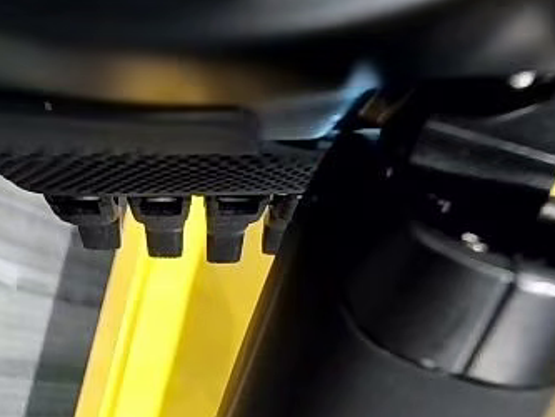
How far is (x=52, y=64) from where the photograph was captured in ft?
0.173

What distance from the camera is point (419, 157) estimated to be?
6.5 centimetres

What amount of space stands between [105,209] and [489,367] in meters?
0.128

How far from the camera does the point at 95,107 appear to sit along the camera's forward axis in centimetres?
6.1

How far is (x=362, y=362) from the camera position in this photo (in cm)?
6.0

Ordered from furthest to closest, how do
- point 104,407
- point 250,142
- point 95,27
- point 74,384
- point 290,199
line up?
point 74,384, point 104,407, point 290,199, point 250,142, point 95,27

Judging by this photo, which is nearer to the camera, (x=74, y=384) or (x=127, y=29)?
(x=127, y=29)

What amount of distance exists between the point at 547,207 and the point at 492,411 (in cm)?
2.5

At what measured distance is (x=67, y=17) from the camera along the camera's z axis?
4.8 centimetres

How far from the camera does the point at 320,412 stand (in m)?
0.063

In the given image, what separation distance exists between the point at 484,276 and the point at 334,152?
26mm

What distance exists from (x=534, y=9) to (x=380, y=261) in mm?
27

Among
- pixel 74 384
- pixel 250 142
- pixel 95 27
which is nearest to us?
pixel 95 27

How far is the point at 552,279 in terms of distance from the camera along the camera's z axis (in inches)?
2.32

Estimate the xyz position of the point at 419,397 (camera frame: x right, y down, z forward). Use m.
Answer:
(0.017, 0.023, 0.060)

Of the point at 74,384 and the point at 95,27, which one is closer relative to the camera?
the point at 95,27

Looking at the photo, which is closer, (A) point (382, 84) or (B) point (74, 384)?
(A) point (382, 84)

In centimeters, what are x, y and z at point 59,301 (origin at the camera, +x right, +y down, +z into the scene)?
(-31.7, 13.2, 69.3)

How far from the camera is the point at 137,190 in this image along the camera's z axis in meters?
0.104

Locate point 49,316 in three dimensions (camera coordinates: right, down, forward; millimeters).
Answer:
(-327, 152, 679)

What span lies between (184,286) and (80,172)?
0.545m

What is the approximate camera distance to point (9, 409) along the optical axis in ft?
2.051

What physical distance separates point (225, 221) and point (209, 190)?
60 millimetres
